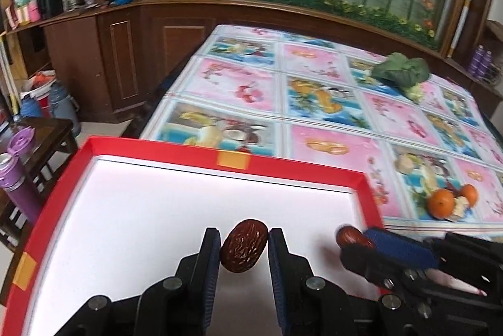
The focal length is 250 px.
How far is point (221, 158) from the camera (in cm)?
21.3
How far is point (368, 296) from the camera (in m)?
0.16
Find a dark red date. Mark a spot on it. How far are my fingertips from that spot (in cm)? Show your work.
Where the fingertips would meet: pixel (243, 235), depth ≈ 13.1 cm
Dark red date: pixel (245, 243), depth ≈ 11.4 cm
Forward = object depth - fingertip depth = 11.4 - 13.1 = -1.7 cm
Right of the fingertips ≈ 0.1 cm
Down from the fingertips ≈ -0.1 cm
Distance = √(forward² + right² + down²) = √((-1.7)² + 0.1² + (-0.1)²) = 1.7 cm
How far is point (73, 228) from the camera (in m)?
0.16
